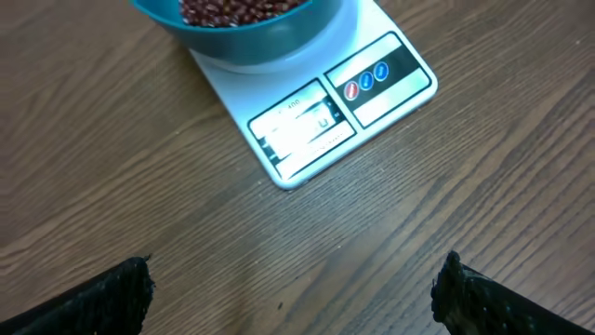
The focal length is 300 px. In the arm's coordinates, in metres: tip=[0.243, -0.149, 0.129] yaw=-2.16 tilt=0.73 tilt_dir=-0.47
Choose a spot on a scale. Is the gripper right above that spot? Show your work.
Scale: at (312, 101)
Spot straight below the gripper: (316, 261)
Gap right in the picture ≈ 0.000 m
Gap up in the picture ≈ 0.121 m
Picture right, in the arm's axes = (cos(yaw), sin(yaw)) = (cos(-2.16), sin(-2.16)) = (-0.556, -0.831)
Picture up, in the arm's axes = (-sin(yaw), cos(yaw)) = (0.831, -0.556)
Move = gap right · picture right + gap up · picture up = 0.000 · (-0.556, -0.831) + 0.121 · (0.831, -0.556) = (0.101, -0.067) m
Goal = tip + move = (0.243, -0.149) + (0.101, -0.067) = (0.344, -0.216) m
Length of the move = √(0.101² + (-0.067)²) = 0.121 m
Lined up (within 0.02 m)? 0.121 ≥ 0.02, so no
